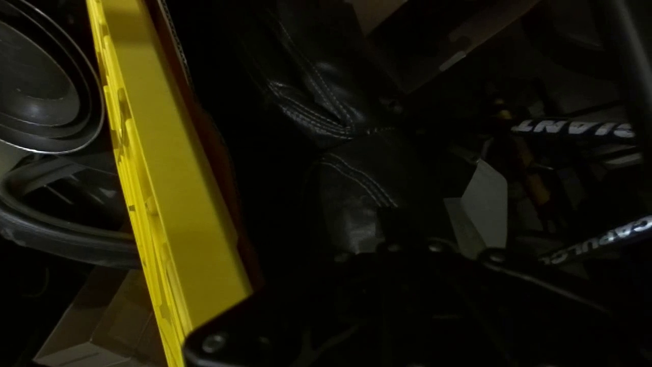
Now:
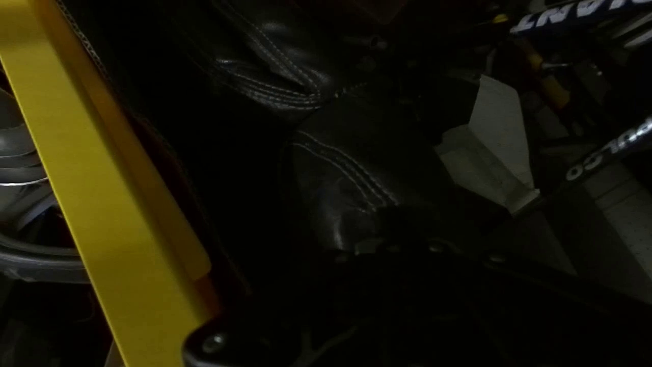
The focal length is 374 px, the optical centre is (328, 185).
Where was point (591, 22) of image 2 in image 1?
[580, 138]
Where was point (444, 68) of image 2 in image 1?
[447, 144]
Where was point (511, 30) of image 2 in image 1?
[512, 129]
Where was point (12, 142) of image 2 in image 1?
[46, 112]
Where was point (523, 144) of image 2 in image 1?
[504, 228]
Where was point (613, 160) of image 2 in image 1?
[578, 259]
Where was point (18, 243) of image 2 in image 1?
[22, 206]
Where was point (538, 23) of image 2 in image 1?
[535, 129]
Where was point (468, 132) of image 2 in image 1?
[459, 205]
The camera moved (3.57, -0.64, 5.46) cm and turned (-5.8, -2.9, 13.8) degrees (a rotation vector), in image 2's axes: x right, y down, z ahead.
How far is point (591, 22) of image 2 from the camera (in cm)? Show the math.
In image 1: (580, 138)
Lens distortion: small
Without the rotation = (580, 138) rotated by (5.8, 2.9, -13.8) degrees = (591, 31)
Parallax in y = 31 − 22 = 9 px, too small to triangulate
Estimated depth ≈ 50.7 cm
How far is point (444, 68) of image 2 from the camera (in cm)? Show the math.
In image 1: (447, 144)
Lens distortion: small
Without the rotation = (447, 144) rotated by (5.8, 2.9, -13.8) degrees = (452, 74)
Parallax in x = 452 − 444 = 8 px, too small to triangulate
Estimated depth ≈ 79.2 cm
